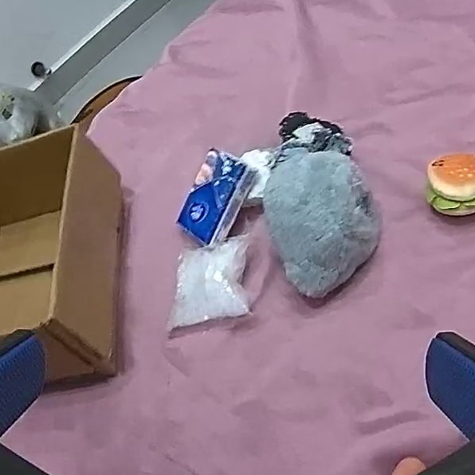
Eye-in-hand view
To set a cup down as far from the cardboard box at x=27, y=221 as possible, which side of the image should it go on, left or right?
right
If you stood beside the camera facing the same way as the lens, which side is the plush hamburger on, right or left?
right
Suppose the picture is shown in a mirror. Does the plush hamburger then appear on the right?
no
